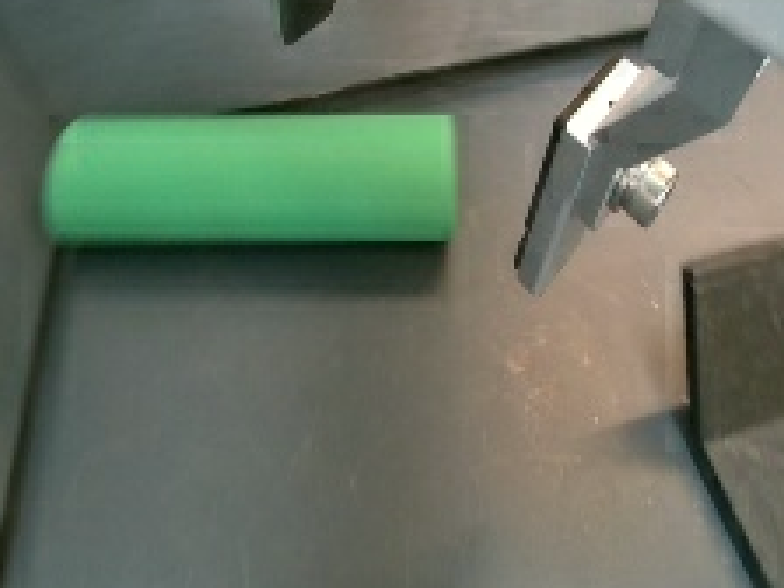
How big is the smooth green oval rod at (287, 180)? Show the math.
Actual span ≈ 15.0 cm
Opposite edges: (47, 180), (456, 180)
Span in pixels = 456 - 47 = 409 px
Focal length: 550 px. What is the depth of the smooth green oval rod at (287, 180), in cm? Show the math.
Distance from the camera = focal length · actual span / span in pixels = 550 · 15.0 / 409 = 20.2 cm
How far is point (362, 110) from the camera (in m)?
0.256
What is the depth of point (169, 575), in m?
0.155
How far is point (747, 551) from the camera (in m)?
0.150
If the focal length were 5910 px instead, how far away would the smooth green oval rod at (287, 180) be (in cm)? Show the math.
Distance from the camera = focal length · actual span / span in pixels = 5910 · 15.0 / 409 = 216.7 cm
